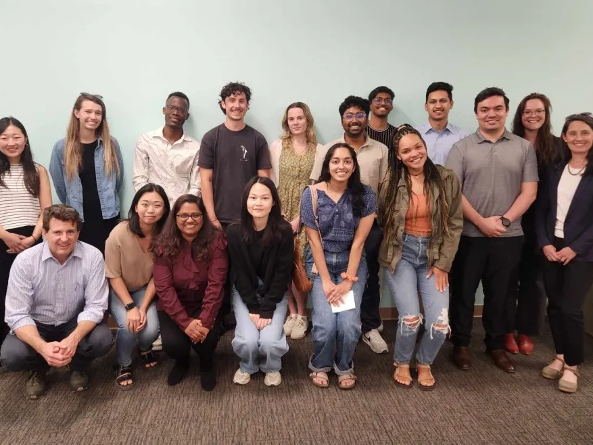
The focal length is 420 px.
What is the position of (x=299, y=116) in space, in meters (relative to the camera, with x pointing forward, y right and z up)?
(2.79, 0.02, 0.72)

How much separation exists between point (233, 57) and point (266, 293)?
1723 millimetres

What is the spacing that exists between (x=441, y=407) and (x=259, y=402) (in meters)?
0.99

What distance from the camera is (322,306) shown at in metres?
2.42

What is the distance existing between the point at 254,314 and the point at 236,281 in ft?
0.71

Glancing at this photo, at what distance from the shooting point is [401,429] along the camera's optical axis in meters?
2.13

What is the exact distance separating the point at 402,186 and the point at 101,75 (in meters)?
2.24

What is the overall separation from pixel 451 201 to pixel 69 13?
283cm

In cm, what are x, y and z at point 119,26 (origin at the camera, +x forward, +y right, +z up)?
(285, -125, 139)

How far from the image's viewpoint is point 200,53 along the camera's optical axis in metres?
2.94

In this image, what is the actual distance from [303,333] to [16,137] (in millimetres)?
2235

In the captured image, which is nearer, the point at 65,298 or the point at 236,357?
the point at 65,298

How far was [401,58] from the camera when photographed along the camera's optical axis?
311cm

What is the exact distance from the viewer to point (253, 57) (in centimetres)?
299

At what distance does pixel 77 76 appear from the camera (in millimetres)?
2879

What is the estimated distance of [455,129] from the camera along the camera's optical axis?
296 centimetres

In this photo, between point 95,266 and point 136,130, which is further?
point 136,130

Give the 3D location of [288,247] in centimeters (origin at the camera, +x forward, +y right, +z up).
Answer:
(241, -5, -14)

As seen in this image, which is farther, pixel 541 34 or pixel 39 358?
pixel 541 34

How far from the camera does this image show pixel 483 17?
311 cm

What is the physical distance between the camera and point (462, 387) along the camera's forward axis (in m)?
2.51
